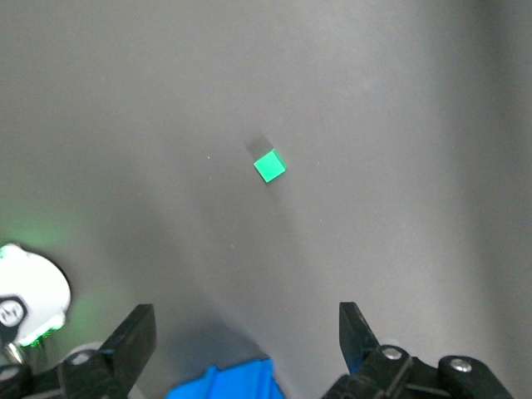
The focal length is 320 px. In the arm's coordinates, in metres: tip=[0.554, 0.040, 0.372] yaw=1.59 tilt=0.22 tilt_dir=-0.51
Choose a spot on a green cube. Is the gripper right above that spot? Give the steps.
Green cube: pixel (270, 165)
Where the gripper would land: (287, 177)
Offset right in the image ≈ -0.026 m
Offset up in the image ≈ 0.022 m
Image right, in the arm's axes = (cos(yaw), sin(yaw)) = (cos(1.59), sin(1.59)) = (-0.019, 1.000)
Image up, in the arm's axes = (-sin(yaw), cos(yaw)) = (-1.000, -0.019)
Move = offset right × image right + offset up × image up = -0.026 × (-0.019, 1.000) + 0.022 × (-1.000, -0.019) = (-0.022, -0.026) m
Target = tip + move = (0.554, 0.040) + (-0.022, -0.026) = (0.532, 0.014) m
Length of the move = √((-0.022)² + (-0.026)²) = 0.034 m
Lined up (within 0.02 m)? 0.034 ≥ 0.02, so no
